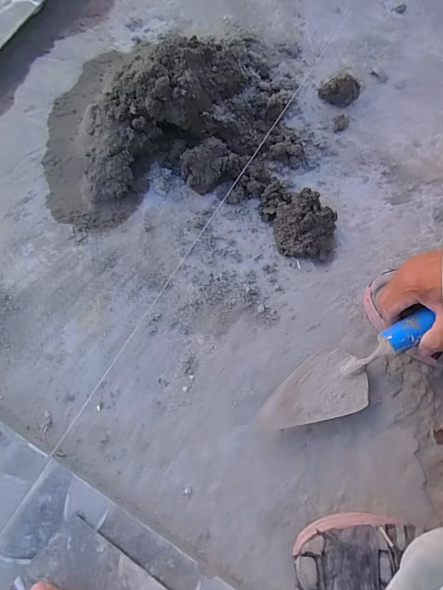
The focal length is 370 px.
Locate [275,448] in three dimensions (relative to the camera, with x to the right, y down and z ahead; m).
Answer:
(0.067, 0.192, 0.466)

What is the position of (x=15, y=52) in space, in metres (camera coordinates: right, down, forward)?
(-0.299, -0.351, 0.538)

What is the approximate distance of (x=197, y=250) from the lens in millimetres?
518

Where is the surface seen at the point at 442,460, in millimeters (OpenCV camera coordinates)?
(276, 206, 463)

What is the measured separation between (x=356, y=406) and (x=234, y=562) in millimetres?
233

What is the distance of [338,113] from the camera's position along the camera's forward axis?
565 mm

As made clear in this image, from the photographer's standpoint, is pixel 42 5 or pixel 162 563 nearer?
pixel 162 563

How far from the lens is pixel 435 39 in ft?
1.946

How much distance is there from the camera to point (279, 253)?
0.520 m

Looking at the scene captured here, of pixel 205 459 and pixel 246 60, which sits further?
pixel 246 60

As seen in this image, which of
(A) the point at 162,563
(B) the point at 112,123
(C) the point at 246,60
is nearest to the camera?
(A) the point at 162,563

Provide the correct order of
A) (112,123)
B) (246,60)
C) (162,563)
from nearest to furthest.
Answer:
(162,563) < (112,123) < (246,60)

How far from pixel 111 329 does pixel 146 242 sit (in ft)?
0.420

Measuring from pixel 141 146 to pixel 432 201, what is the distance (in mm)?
421

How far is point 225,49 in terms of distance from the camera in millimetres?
537

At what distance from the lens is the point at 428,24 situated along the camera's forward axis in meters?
0.597

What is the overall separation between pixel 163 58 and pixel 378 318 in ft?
1.447

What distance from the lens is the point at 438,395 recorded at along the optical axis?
0.479 meters

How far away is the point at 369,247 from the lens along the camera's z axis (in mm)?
525

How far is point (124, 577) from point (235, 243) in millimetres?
419

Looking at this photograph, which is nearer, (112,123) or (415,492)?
(415,492)

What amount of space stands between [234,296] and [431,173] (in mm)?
347

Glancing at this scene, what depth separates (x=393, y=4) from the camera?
0.600 meters
